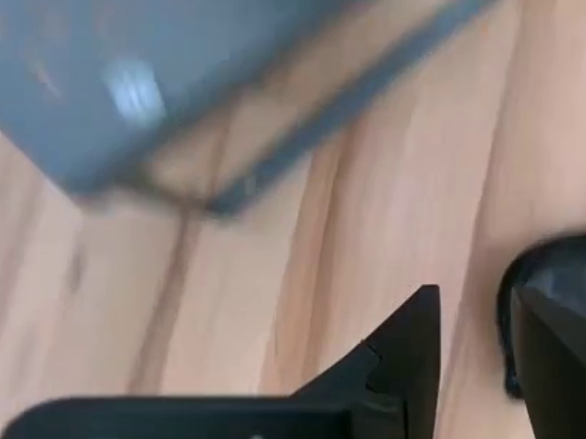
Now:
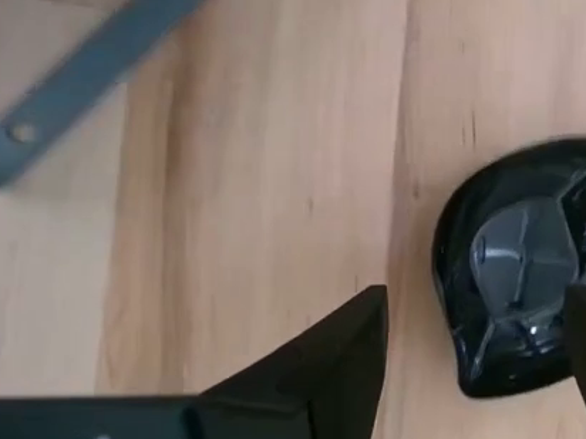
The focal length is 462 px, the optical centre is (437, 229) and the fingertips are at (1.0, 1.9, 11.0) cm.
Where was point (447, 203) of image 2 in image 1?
[510, 266]
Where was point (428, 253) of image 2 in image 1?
[494, 299]
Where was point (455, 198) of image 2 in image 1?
[514, 265]
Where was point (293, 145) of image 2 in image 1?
[408, 211]
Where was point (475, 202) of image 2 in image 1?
[530, 269]
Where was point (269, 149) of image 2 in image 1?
[392, 213]
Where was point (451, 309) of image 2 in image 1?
[505, 334]
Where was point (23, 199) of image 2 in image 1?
[239, 233]
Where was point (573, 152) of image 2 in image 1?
out of view
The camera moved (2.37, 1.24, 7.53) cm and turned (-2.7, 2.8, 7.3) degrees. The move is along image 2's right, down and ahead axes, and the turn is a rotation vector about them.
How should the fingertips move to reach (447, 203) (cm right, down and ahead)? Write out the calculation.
Match in image 1: (510, 266)
Lens distortion: small
With the camera's turn undone = (510, 266) rotated by (2.7, -2.8, -7.3) degrees = (490, 236)
Shift in x = 490 - 447 = 43 px
Pixels from centre = 490 - 437 = 53 px
Depth = (focal length * move right - pixels from centre * move ahead) / shift = (462 * 2.37 - 53 * 7.53) / 43 = (1094.94 - 399.09) / 43 = 695.85 / 43 = 16.2 cm
Right of the camera = (x - centre x) * depth / focal length = (447 - 437) * 16.2 / 462 = 0.4 cm
Down from the camera = (y - centre y) * depth / focal length = (203 - 229) * 16.2 / 462 = -0.9 cm
Offset = (right, down, depth) - fingertips = (0.4, -0.9, 16.2) - (1.0, 1.9, 11.0) = (-0.6, -2.8, 5.2) cm
Is that point where the fingertips would close? no
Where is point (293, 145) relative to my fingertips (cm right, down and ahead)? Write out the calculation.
Match in image 1: (408, 211)
Lens distortion: small
With the camera's turn undone = (408, 211) rotated by (2.7, -2.8, -7.3) degrees = (382, 194)
Shift in x = 382 - 293 = 89 px
Pixels from centre = 382 - 437 = -55 px
Depth = (focal length * move right - pixels from centre * move ahead) / shift = (462 * 2.37 - (-55) * 7.53) / 89 = (1094.94 - (-414.15)) / 89 = 1509.09 / 89 = 17.0 cm
Right of the camera = (x - centre x) * depth / focal length = (293 - 437) * 17.0 / 462 = -5.3 cm
Down from the camera = (y - centre y) * depth / focal length = (145 - 229) * 17.0 / 462 = -3.1 cm
Offset = (right, down, depth) - fingertips = (-5.3, -3.1, 17.0) - (1.0, 1.9, 11.0) = (-6.3, -5.0, 6.0) cm
Is that point where the fingertips would close? no
